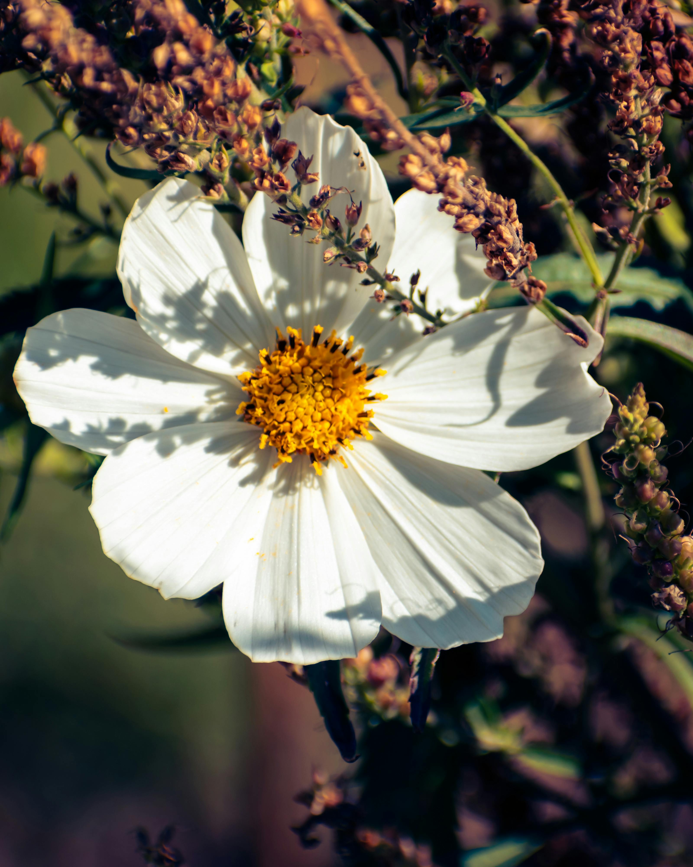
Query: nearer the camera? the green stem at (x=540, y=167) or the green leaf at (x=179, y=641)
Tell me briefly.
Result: Should be the green stem.
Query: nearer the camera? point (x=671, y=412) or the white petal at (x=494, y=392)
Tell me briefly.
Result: Should be the white petal at (x=494, y=392).
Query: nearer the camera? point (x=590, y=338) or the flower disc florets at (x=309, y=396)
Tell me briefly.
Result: Should be point (x=590, y=338).
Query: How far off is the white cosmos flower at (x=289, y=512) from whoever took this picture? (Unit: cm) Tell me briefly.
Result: It's 12.5 cm away.
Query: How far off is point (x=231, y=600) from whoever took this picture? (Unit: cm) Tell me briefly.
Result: The camera is 11.7 cm from point (x=231, y=600).
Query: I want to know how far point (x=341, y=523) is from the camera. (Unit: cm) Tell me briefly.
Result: I'd say 12.4 cm.
